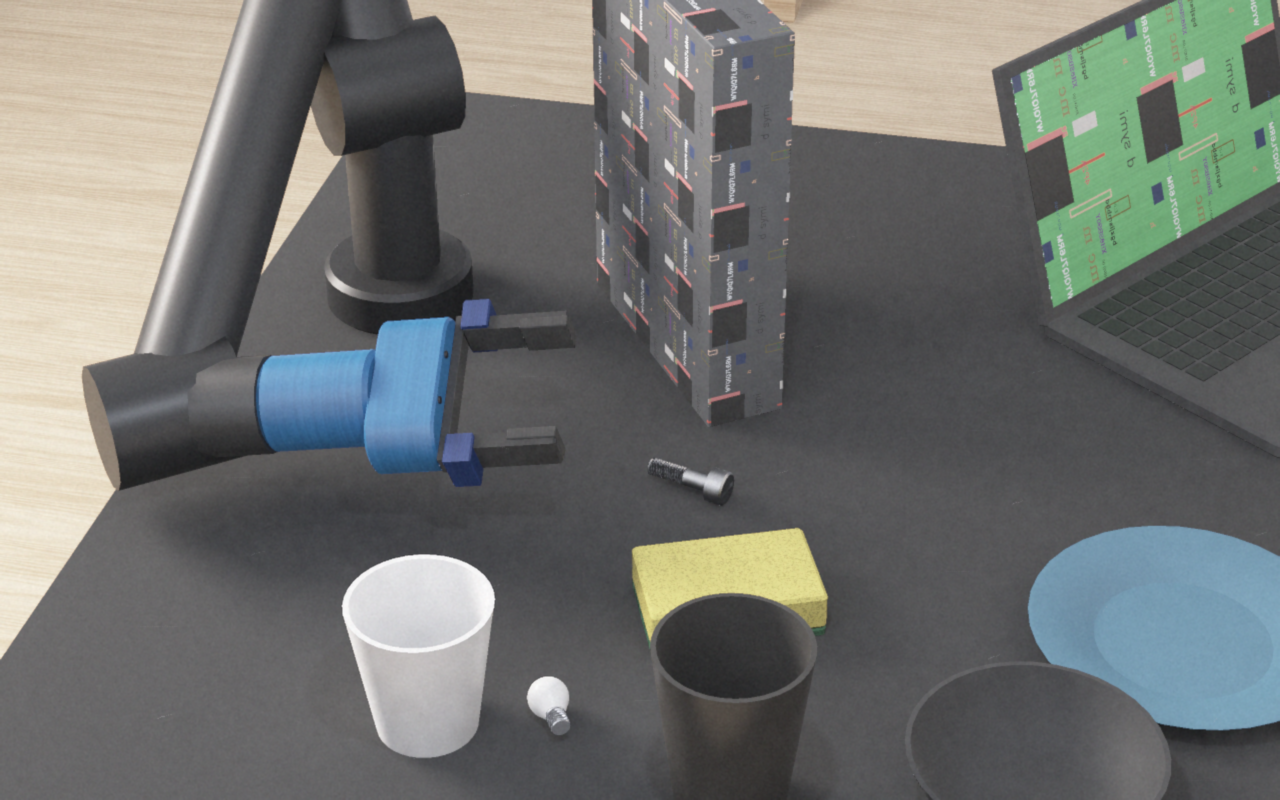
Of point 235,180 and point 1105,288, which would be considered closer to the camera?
point 235,180

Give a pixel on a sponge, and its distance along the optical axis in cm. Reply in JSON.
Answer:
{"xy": [729, 570], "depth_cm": 140.1}

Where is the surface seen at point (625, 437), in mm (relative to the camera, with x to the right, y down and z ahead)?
(-10, 25, 1566)

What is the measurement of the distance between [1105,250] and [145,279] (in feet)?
5.900

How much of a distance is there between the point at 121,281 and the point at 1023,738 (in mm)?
2101

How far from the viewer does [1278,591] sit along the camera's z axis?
4.627 feet

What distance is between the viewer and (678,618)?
1.244 meters

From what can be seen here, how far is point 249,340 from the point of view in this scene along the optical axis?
5.465 ft

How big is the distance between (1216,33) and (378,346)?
70.3cm

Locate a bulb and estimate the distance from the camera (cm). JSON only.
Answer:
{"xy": [550, 703], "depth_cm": 132.2}

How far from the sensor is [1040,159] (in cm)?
163.0

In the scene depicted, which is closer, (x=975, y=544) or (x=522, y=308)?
(x=975, y=544)

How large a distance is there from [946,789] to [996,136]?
2.327 metres

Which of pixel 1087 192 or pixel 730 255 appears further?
pixel 1087 192

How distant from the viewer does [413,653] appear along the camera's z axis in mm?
1252

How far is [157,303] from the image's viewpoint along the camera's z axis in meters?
1.481

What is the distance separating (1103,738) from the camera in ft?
4.259

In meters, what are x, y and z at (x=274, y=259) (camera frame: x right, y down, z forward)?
(-0.277, -0.106, 1.757)

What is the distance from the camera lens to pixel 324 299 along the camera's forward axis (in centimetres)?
171.0
